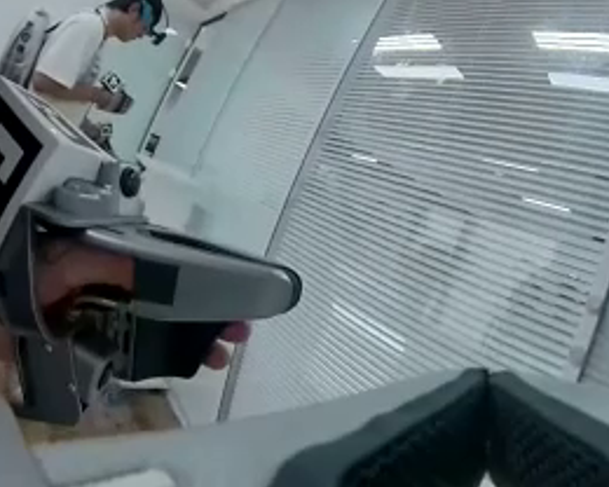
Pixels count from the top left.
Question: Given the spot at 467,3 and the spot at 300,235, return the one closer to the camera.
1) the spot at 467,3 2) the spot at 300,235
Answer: 1

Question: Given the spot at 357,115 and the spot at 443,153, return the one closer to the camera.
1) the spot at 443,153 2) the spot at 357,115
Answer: 1

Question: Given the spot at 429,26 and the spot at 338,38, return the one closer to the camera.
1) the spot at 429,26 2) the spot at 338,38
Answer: 1

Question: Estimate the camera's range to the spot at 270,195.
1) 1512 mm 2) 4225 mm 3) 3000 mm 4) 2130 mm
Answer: 1

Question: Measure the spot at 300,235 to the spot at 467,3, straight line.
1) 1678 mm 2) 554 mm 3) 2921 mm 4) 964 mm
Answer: 4

